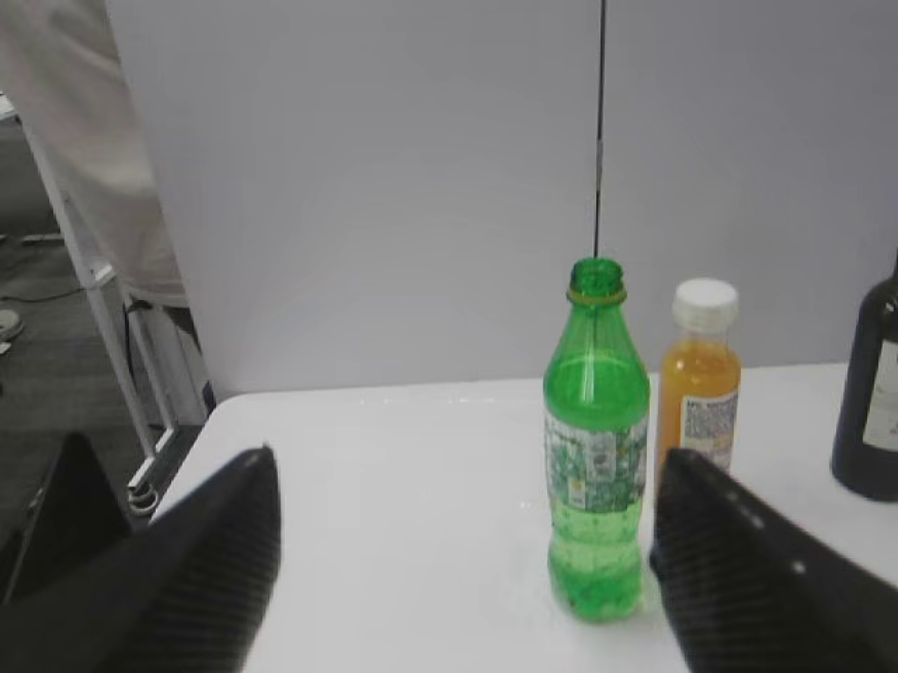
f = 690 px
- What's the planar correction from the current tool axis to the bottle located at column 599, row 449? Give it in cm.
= right by 7.8; down by 13.2
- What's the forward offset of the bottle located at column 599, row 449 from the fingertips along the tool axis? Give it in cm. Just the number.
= 23.3
